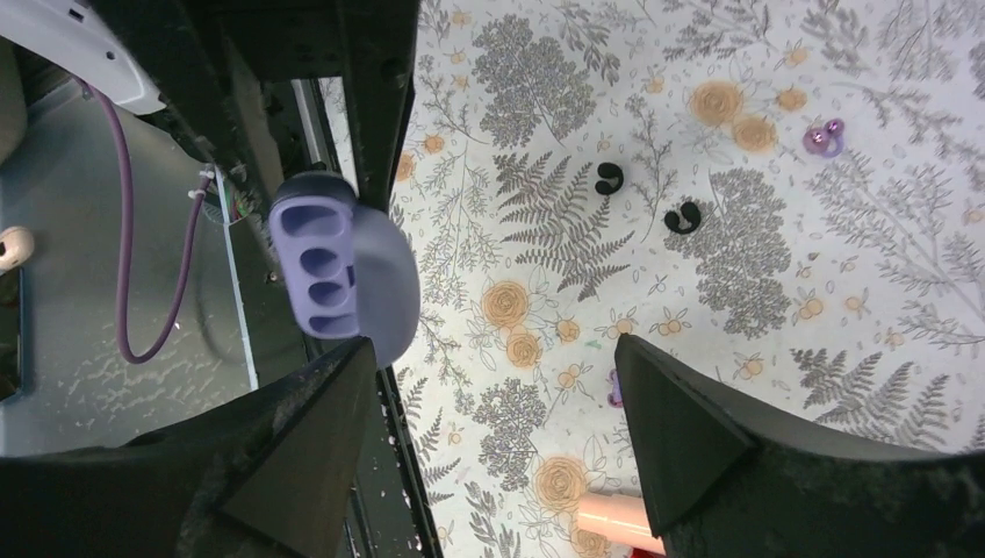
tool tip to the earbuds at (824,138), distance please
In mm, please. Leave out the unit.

348

